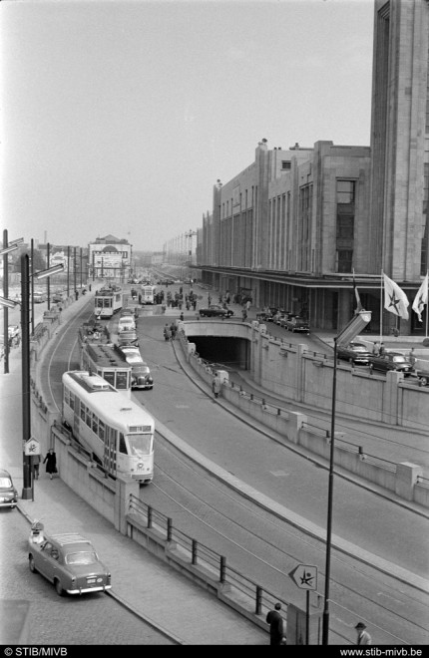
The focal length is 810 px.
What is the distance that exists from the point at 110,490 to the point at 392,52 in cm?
5805

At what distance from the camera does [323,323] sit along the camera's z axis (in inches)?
3118

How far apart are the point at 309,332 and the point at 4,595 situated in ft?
183

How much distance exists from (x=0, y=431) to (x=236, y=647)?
30742 millimetres

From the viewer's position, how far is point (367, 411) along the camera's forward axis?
49.8 meters

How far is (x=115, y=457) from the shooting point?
1200 inches

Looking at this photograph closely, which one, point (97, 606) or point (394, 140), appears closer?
point (97, 606)

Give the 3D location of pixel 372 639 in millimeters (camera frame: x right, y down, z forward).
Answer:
(3501, 6880, 17953)

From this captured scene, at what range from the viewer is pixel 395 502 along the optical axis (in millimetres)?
29062

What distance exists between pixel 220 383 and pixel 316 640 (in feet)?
111

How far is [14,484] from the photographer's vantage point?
32125 mm

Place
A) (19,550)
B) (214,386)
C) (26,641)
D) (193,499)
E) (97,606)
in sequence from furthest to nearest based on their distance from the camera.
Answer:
(214,386) > (193,499) > (19,550) > (97,606) > (26,641)

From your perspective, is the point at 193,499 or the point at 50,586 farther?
the point at 193,499

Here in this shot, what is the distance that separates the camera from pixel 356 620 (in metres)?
19.1

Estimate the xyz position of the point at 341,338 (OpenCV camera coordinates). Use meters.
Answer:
(3.07, 0.23, 19.56)

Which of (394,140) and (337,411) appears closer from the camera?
(337,411)

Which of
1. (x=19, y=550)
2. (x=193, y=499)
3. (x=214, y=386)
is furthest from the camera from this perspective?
(x=214, y=386)

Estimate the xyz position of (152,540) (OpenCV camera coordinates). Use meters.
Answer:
(-1.80, 6.14, 23.47)

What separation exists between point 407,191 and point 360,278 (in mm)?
8848

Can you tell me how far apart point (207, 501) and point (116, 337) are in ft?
141

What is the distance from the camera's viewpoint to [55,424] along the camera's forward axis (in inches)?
1476

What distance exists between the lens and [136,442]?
2978cm

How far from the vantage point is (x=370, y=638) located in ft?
53.3
